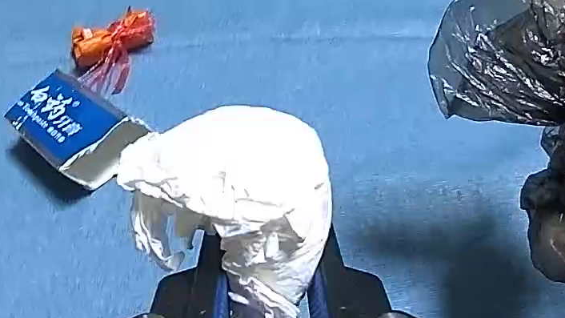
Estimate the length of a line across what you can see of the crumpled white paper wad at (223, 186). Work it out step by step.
Actual size: about 4.8 cm
Edge pixels: (182, 123), (301, 302)
Size in pixels = sqrt((301 - 182)^2 + (302 - 123)^2) = 215 px
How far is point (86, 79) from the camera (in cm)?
36.7
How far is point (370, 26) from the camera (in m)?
0.408
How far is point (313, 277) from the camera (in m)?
0.099
